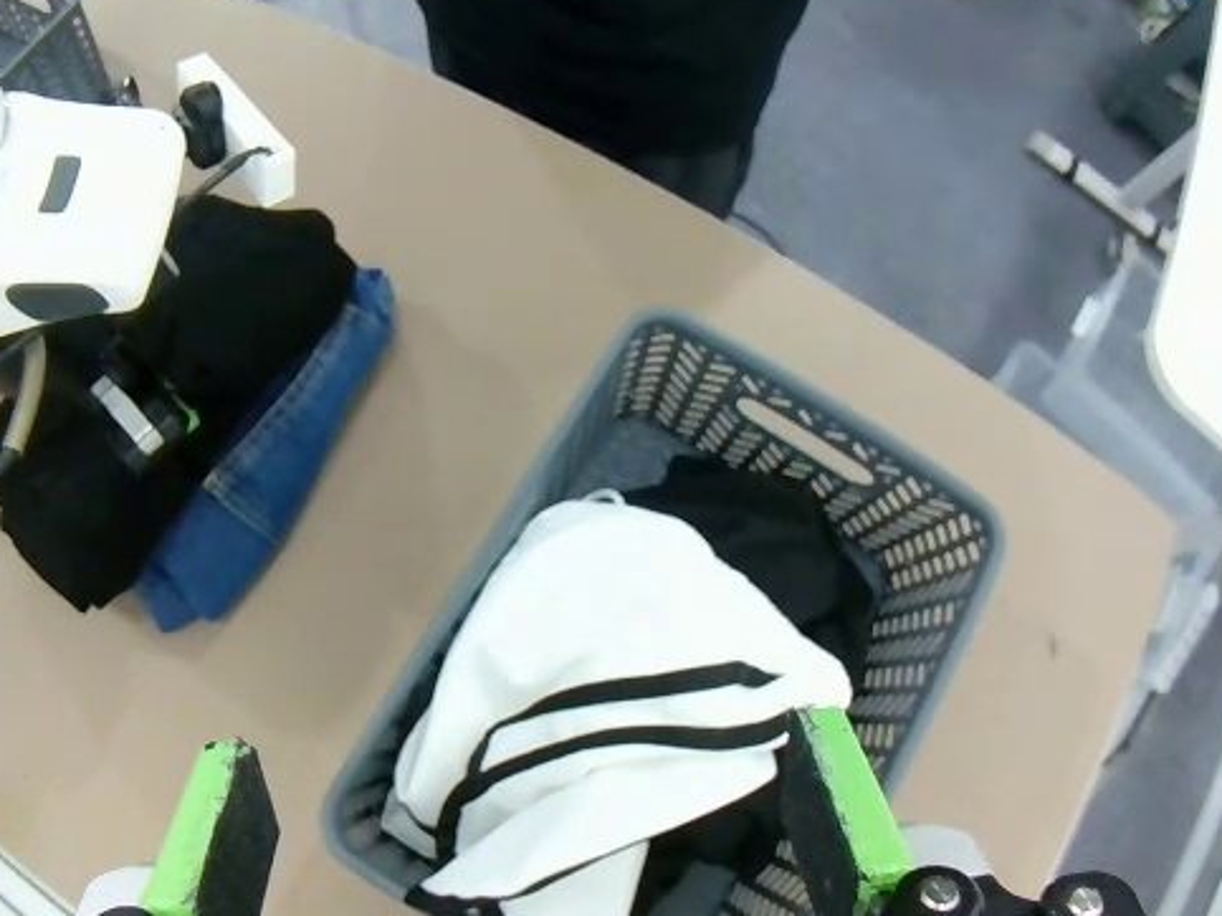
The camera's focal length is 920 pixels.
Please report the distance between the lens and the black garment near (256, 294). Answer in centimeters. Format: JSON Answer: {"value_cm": 44.5}
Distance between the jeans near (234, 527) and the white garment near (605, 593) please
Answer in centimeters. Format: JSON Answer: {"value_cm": 21.3}
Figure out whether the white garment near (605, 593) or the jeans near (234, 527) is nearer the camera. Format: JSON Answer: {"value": "white garment"}
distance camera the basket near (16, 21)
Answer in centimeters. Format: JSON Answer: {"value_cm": 56.3}
